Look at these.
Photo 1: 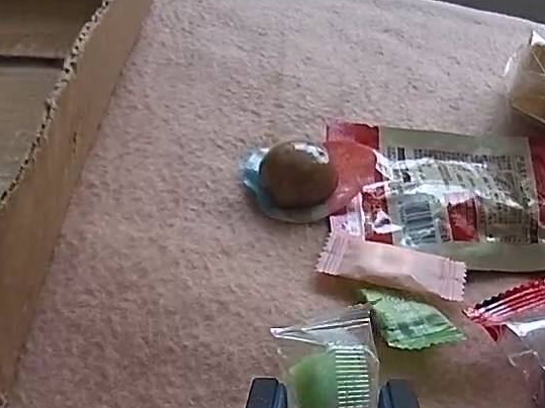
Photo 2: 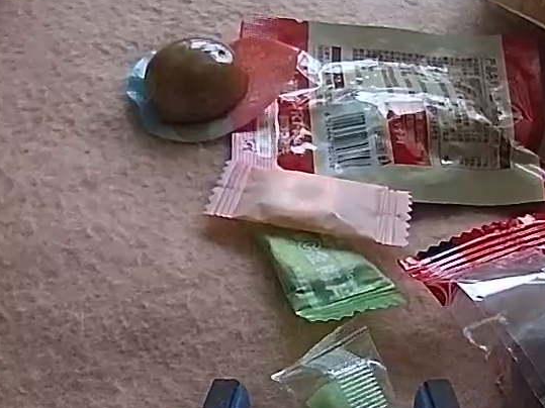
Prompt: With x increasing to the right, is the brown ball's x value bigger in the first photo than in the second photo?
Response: yes

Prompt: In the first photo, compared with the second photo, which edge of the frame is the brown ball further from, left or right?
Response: left

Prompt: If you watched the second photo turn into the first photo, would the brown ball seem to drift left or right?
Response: right

